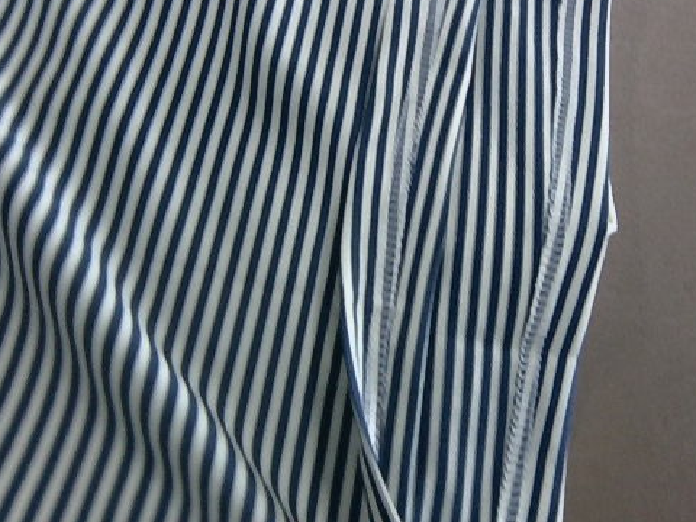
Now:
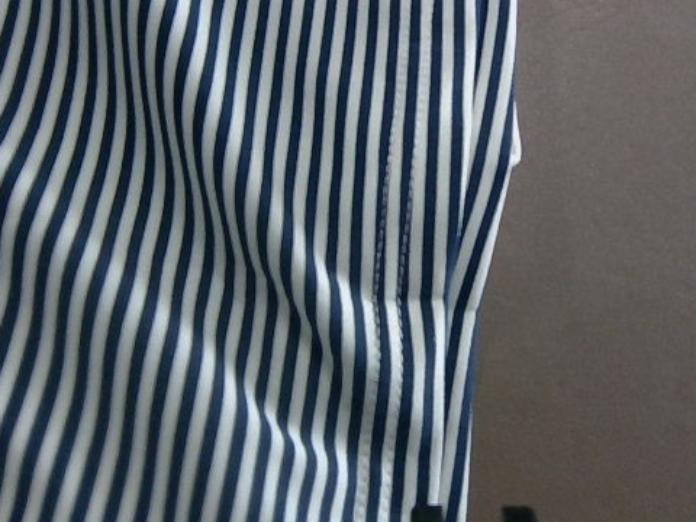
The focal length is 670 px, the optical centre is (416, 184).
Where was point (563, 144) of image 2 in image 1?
[656, 220]
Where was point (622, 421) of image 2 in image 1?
out of view
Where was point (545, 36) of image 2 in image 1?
[638, 129]
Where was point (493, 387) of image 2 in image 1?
[607, 425]
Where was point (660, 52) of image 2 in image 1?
out of view
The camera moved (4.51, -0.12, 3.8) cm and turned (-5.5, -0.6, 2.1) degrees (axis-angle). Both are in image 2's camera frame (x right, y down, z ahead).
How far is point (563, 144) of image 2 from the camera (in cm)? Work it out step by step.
Same point in image 1: (656, 220)
Lens distortion: small
Corrected for the turn = (656, 220) rotated by (5.5, 0.6, -2.1) degrees = (664, 147)
Disparity in x = 664 - 563 = 101 px
Pixels from centre = 664 - 416 = 248 px
Depth = (focal length * move right - pixels from centre * move ahead) / disparity = (670 * 4.51 - 248 * 3.8) / 101 = (3021.7 - 942.4) / 101 = 2079.3 / 101 = 20.6 cm
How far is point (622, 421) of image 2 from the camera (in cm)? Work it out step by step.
Same point in image 1: out of view, so can't triangulate
Estimated depth ≈ 18.6 cm
